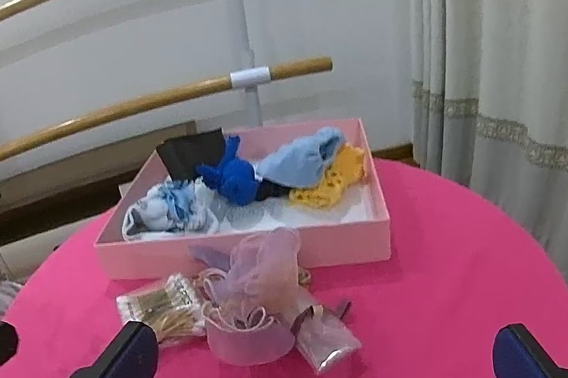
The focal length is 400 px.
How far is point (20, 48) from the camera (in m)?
1.122
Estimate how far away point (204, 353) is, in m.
0.289
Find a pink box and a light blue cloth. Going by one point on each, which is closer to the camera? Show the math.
Pink box: at (365, 241), depth ≈ 34.7 cm
Light blue cloth: at (300, 162), depth ≈ 40.7 cm
Depths: 34.7 < 40.7
Closer: pink box
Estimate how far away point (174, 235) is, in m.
0.355
